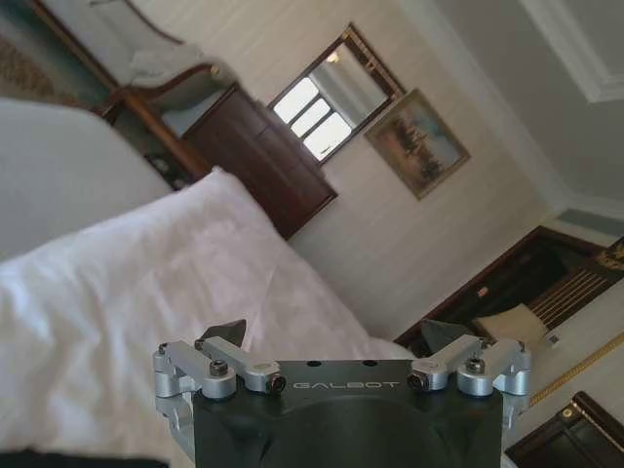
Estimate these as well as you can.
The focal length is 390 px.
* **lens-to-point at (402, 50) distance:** 10.5 feet.
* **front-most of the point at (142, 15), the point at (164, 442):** The point at (164, 442).
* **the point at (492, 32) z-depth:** 8.9 feet.
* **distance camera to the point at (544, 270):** 10.9 feet.
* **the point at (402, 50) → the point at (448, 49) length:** 1.2 feet.
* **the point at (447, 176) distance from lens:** 11.4 feet.
